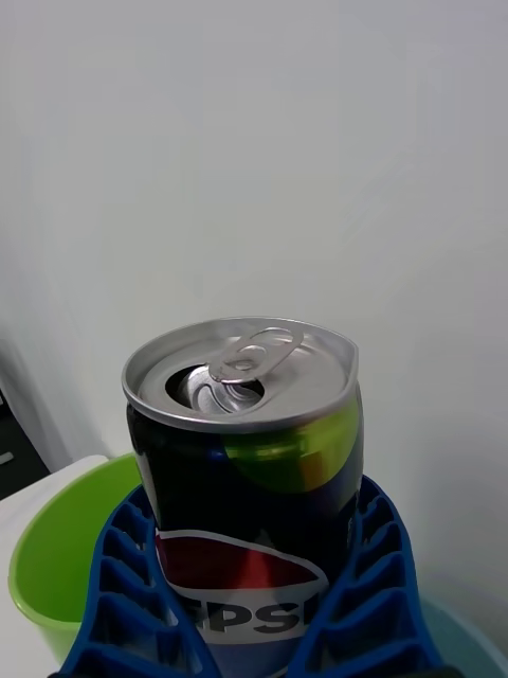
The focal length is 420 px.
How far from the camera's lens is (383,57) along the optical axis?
0.481 ft

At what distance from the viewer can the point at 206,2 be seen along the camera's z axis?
0.657 ft

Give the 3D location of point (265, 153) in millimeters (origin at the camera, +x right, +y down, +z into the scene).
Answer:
(8, -94, 206)

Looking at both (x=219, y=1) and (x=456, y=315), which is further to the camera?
(x=219, y=1)

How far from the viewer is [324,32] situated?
16.0 cm

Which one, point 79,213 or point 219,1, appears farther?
point 79,213

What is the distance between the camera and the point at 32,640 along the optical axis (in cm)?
46.5

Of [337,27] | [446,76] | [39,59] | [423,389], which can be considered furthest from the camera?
[39,59]

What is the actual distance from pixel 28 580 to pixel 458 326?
1.005ft

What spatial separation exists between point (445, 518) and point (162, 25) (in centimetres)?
30.3

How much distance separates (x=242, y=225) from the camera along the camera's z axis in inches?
9.39

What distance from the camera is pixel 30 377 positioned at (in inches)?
49.34

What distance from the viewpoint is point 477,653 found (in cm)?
18.3

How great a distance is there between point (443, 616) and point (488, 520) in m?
0.054

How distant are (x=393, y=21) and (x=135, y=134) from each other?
0.205 meters

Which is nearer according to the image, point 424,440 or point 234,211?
point 424,440

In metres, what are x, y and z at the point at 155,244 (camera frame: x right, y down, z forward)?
(-0.075, -0.078, 0.330)

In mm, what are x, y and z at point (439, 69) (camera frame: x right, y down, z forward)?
(62, -89, 135)

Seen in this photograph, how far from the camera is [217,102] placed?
0.219m

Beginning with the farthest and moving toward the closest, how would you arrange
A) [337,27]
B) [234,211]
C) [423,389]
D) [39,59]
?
[39,59]
[234,211]
[423,389]
[337,27]

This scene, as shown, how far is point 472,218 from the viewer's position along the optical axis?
0.144 m

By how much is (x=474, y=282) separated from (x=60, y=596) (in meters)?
0.342

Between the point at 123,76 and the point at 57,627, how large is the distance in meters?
0.344
